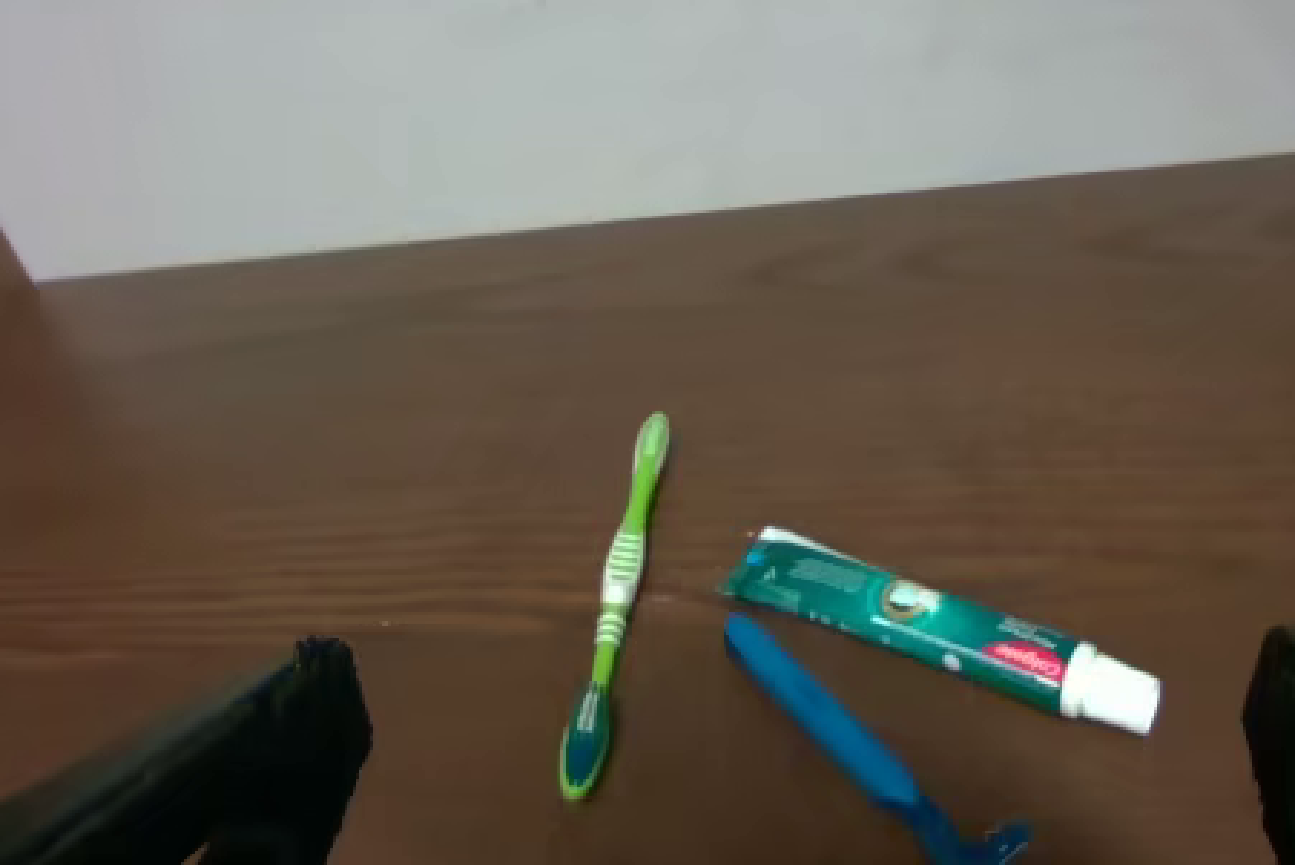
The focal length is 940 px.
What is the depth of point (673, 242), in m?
0.581
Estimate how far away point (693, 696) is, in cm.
29.3
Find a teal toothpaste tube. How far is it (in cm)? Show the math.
Position in the image: (796, 576)
Edges: (744, 557), (1156, 708)
Apparent span = sqrt((1156 - 744)^2 + (708 - 557)^2) = 439 px
Real span ≈ 14.0 cm
Depth = focal length * real span / apparent span = 940 * 14.0 / 439 = 30.0 cm
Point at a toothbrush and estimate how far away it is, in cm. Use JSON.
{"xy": [587, 734], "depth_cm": 27.4}
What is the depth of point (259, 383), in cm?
49.2
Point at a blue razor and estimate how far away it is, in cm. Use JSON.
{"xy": [805, 696], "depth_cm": 27.2}
